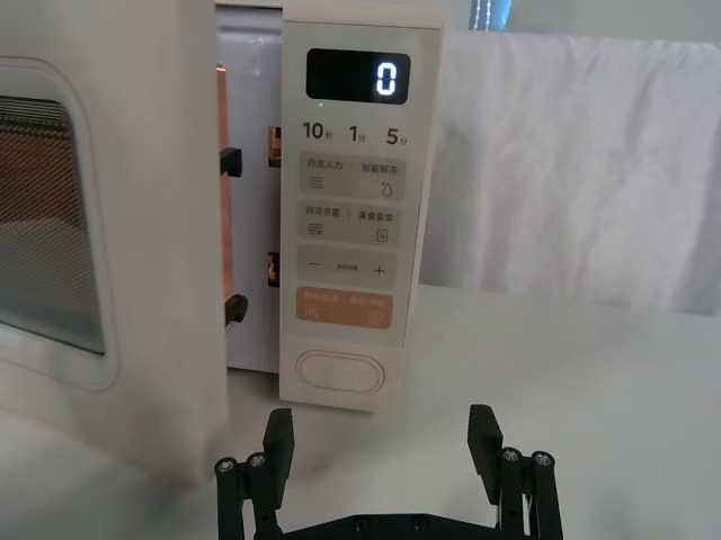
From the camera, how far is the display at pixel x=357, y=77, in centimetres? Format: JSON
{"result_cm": 22.4}

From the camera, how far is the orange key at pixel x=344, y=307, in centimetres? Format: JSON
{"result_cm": 26.9}

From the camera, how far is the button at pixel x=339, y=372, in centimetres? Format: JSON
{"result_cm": 28.6}

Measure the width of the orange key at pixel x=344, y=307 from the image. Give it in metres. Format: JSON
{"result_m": 0.023}

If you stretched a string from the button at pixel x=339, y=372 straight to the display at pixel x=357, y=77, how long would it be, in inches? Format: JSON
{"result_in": 6.9}

